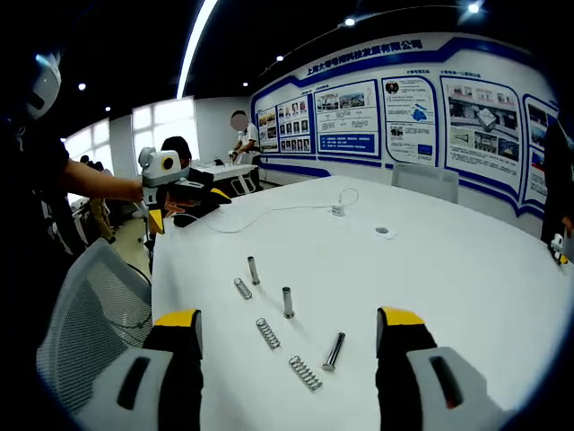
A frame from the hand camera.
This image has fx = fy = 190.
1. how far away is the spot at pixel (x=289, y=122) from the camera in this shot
337 centimetres
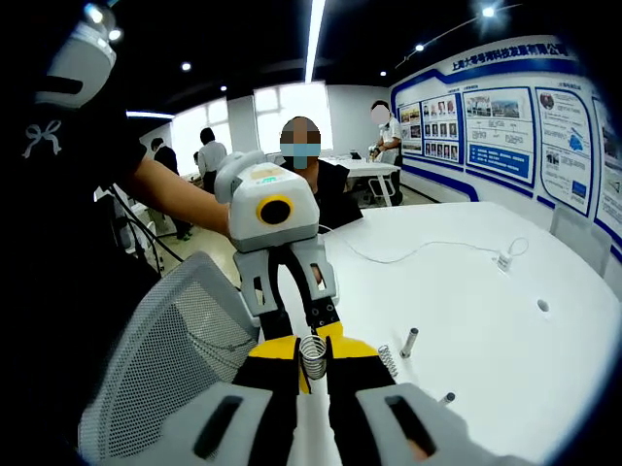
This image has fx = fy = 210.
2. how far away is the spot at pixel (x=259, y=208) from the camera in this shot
14 centimetres
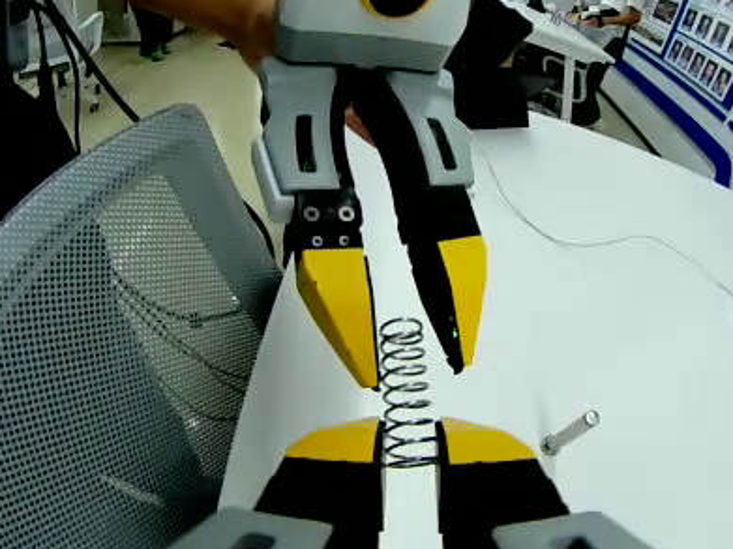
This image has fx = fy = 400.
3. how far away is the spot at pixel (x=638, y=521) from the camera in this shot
21 centimetres
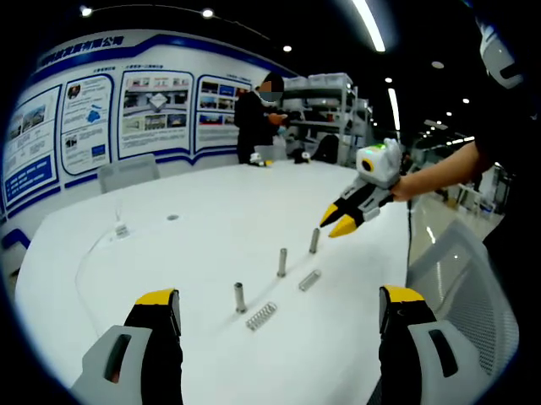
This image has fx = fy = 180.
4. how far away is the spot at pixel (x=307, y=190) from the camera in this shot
81 centimetres
